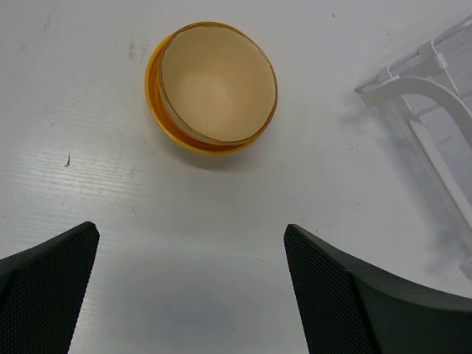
tool tip to the dish rack @ (x=426, y=84) along axis ... 6 in
sideways offset of the dish rack @ (x=426, y=84) from fingertips ... Right 7 in
the tan bowl @ (x=212, y=90) distance from fingertips ... 9 in
